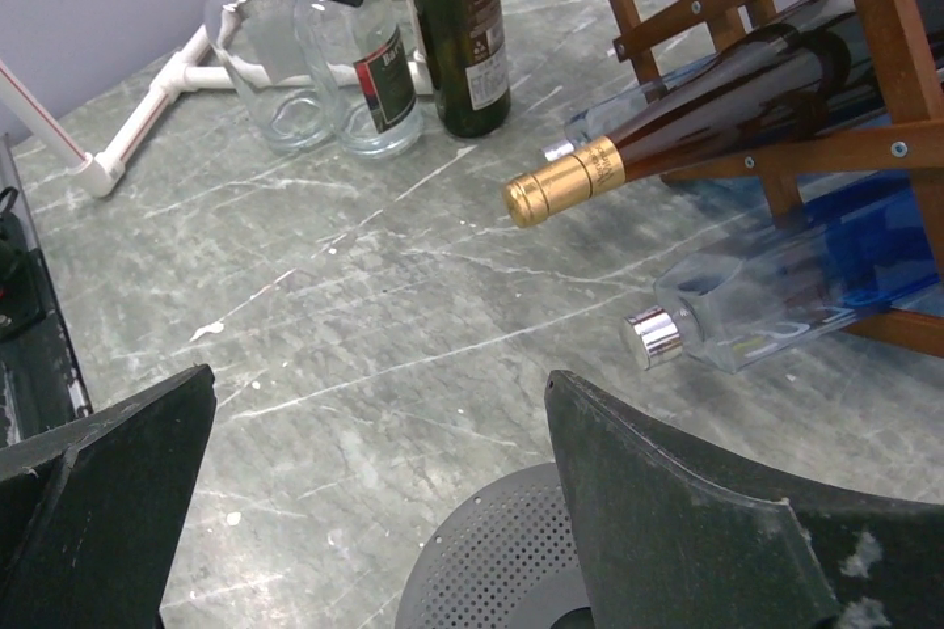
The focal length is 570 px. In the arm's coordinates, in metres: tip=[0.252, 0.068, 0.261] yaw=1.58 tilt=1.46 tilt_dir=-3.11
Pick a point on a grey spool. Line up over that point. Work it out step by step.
Grey spool: at (493, 579)
Where the gripper would land: (472, 538)
Error right in the image ≈ 0.009 m
Error up in the image ≈ -0.020 m
Image right, in the arm's axes = (cos(yaw), sin(yaw)) = (cos(1.58), sin(1.58)) = (-0.009, 1.000)
Image up, in the arm's axes = (-sin(yaw), cos(yaw)) = (-1.000, -0.009)
Move = error right × image right + error up × image up = 0.009 × (-0.009, 1.000) + (-0.020) × (-1.000, -0.009) = (0.020, 0.009) m
New position = tip + move = (0.252, 0.068) + (0.020, 0.009) = (0.272, 0.077) m
Length of the move = √(0.020² + 0.009²) = 0.022 m
Already lined up (within 0.02 m)? 0.022 ≥ 0.02, so no
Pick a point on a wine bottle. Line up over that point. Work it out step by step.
Wine bottle: at (787, 282)
Where the gripper would land: (472, 538)
Error right in the image ≈ 0.185 m
Error up in the image ≈ 0.117 m
Image right, in the arm's axes = (cos(yaw), sin(yaw)) = (cos(1.58), sin(1.58)) = (-0.009, 1.000)
Image up, in the arm's axes = (-sin(yaw), cos(yaw)) = (-1.000, -0.009)
Move = error right × image right + error up × image up = 0.185 × (-0.009, 1.000) + 0.117 × (-1.000, -0.009) = (-0.119, 0.184) m
New position = tip + move = (0.252, 0.068) + (-0.119, 0.184) = (0.133, 0.252) m
Length of the move = √((-0.119)² + 0.184²) = 0.219 m
Already lined up (within 0.02 m)? 0.219 ≥ 0.02, so no
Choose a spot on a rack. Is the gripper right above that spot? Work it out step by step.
Rack: at (904, 144)
Where the gripper would land: (472, 538)
Error right in the image ≈ 0.224 m
Error up in the image ≈ 0.142 m
Image right, in the arm's axes = (cos(yaw), sin(yaw)) = (cos(1.58), sin(1.58)) = (-0.009, 1.000)
Image up, in the arm's axes = (-sin(yaw), cos(yaw)) = (-1.000, -0.009)
Move = error right × image right + error up × image up = 0.224 × (-0.009, 1.000) + 0.142 × (-1.000, -0.009) = (-0.144, 0.223) m
New position = tip + move = (0.252, 0.068) + (-0.144, 0.223) = (0.108, 0.291) m
Length of the move = √((-0.144)² + 0.223²) = 0.265 m
Lined up (within 0.02 m)? 0.265 ≥ 0.02, so no
